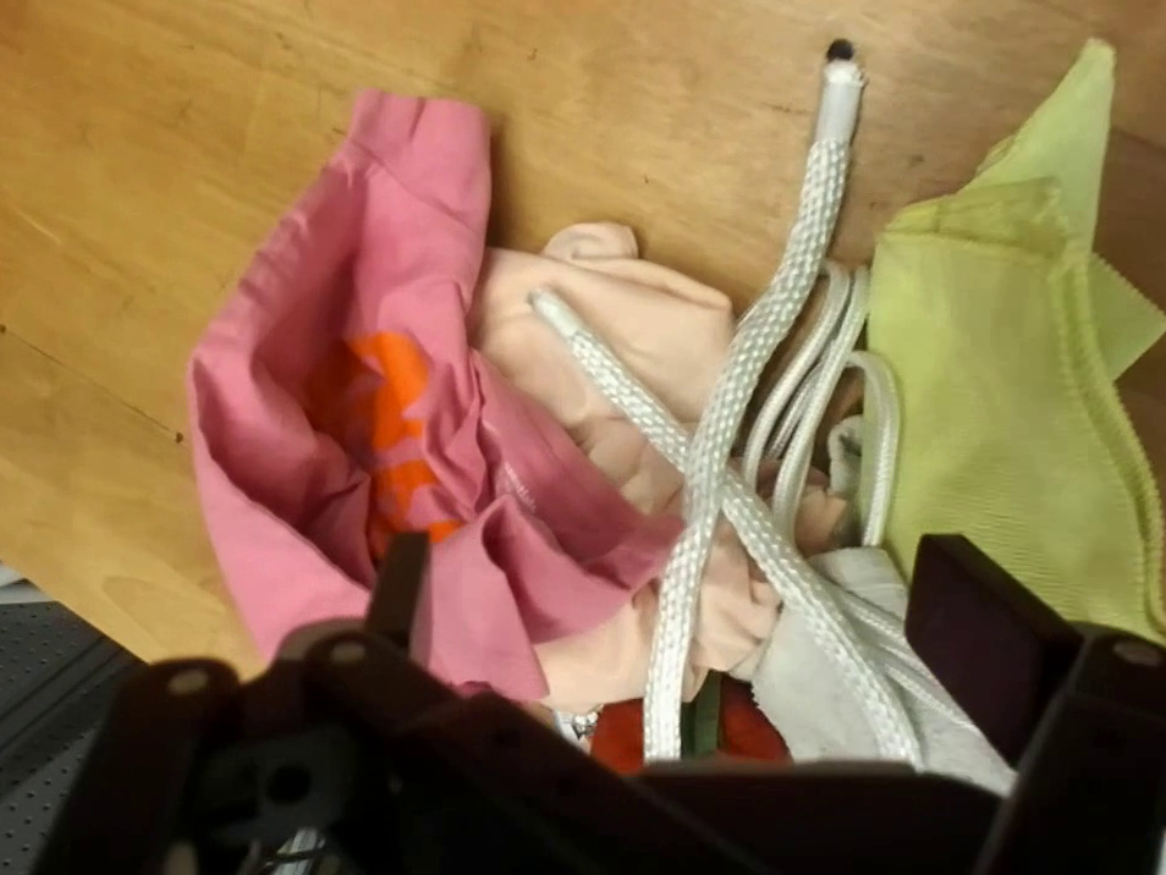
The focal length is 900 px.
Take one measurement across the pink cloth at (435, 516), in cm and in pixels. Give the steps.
True size ≈ 19.8 cm
Edge pixels: (288, 213), (523, 697)
Size in pixels = √((523 − 288)² + (697 − 213)²) = 538 px
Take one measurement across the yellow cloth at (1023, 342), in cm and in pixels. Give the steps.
True size ≈ 9.5 cm
Edge pixels: (869, 344), (1153, 341)
Size in pixels = √((1153 − 869)² + (344 − 341)²) = 284 px
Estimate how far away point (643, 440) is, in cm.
34.3
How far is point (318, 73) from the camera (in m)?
0.415
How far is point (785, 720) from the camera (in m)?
0.345
